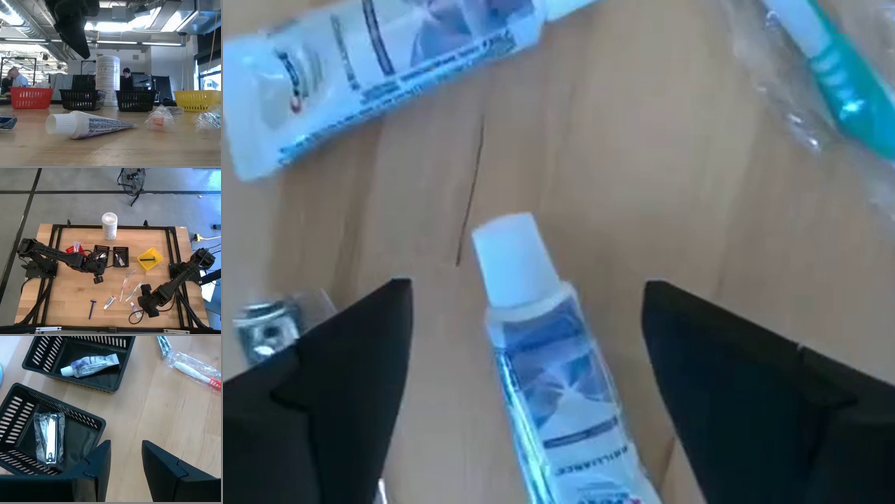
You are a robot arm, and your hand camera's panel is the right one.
**Which way should you move, and how far in each direction, so you point directly at the bigger tube seen at <407, 35> in inches? Leave out the unit. Count right and up as positive.**
-1.1, 2.1

**Which way should you move, and how far in each direction, so you point directly at the small tube seen at <544, 353> in inches? Leave out the unit. Use signs: + is right and up.**
0.1, -0.6

**Which way should you move, and how far in each direction, so you point directly at the toothbrush seen at <845, 91> in inches? Leave out the unit. Count right and up as positive.**
2.8, 1.6

**Give the depth of the toothbrush seen at <845, 91> relative to the camera. I need it in inches. Leave out the unit.**
4.6

**What's the along-axis gap between the gripper tips and the bigger tube seen at <407, 35> in inches? Leave out the unit.**
0.9

